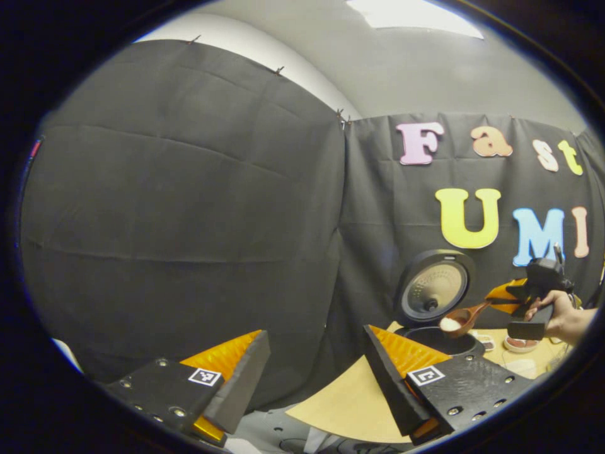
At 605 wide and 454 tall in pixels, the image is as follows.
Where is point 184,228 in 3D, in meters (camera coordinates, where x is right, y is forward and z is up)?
(-0.365, 0.546, -0.004)

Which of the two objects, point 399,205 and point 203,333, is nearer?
point 203,333

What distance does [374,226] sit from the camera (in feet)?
3.432

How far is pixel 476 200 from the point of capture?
0.725m

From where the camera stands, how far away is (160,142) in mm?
457

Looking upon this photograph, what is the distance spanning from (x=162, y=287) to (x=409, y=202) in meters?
1.160

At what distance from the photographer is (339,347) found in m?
1.058

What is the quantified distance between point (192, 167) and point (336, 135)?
1015mm

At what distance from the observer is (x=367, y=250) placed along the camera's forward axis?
3.422ft

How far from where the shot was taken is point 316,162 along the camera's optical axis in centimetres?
105.7

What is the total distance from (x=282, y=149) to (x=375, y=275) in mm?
862

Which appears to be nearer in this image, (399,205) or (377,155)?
(399,205)

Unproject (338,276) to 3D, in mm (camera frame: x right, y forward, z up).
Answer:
(202, 1109, -323)

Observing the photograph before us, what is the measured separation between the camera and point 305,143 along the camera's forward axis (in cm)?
99.4

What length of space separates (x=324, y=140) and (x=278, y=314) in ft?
3.648

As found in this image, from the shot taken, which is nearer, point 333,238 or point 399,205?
point 399,205

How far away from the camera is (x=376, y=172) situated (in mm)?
1115

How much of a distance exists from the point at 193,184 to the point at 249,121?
15.74 inches

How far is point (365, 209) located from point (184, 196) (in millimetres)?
907

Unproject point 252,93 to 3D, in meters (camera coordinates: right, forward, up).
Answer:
(-0.244, 0.714, 0.698)

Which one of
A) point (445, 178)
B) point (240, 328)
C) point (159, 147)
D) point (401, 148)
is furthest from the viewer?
point (401, 148)

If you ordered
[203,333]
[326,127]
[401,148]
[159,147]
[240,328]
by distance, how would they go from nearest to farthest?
[159,147] → [203,333] → [240,328] → [401,148] → [326,127]

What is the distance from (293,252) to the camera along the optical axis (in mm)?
904
